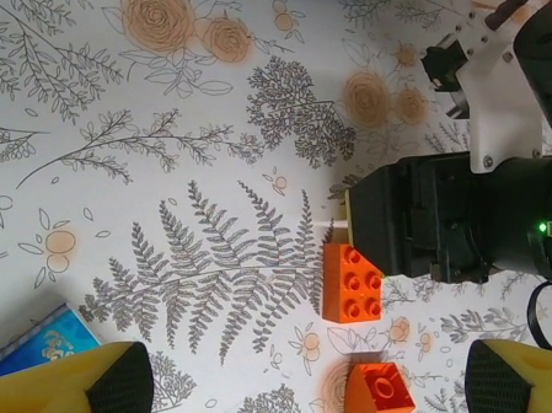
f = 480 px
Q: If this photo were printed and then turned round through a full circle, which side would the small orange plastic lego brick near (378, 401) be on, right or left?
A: right
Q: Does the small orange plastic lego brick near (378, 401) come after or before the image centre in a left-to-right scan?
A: after
